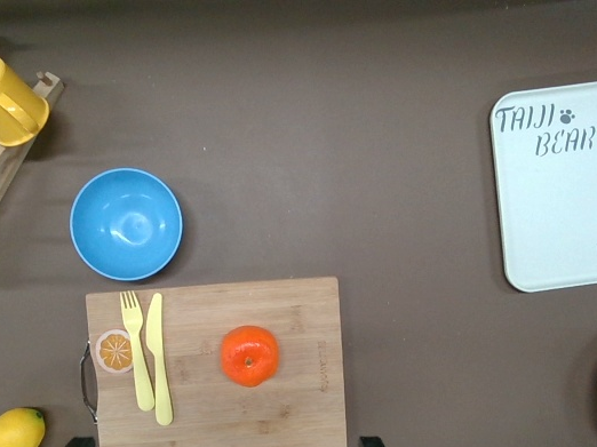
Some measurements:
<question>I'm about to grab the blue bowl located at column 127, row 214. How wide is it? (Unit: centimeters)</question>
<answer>13.3 cm</answer>
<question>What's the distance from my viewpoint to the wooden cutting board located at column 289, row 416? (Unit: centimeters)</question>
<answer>58.7 cm</answer>
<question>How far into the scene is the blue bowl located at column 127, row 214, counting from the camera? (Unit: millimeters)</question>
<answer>568 mm</answer>
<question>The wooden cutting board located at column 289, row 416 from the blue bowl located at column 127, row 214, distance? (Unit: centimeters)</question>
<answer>33.9 cm</answer>
